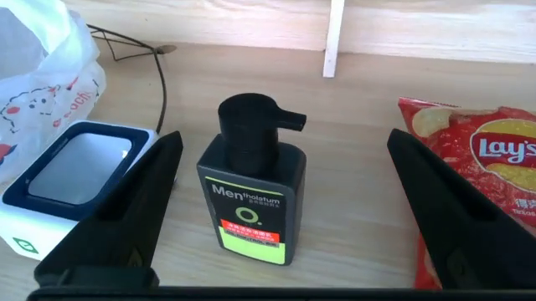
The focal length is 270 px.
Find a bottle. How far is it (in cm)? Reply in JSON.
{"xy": [249, 165], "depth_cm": 15.4}
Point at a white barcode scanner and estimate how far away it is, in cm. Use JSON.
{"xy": [59, 191], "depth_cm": 20.9}
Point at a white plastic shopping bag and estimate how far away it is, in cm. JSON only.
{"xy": [53, 79], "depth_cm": 32.3}
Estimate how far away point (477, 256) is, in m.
0.069
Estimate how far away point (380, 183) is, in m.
0.280
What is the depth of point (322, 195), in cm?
27.5
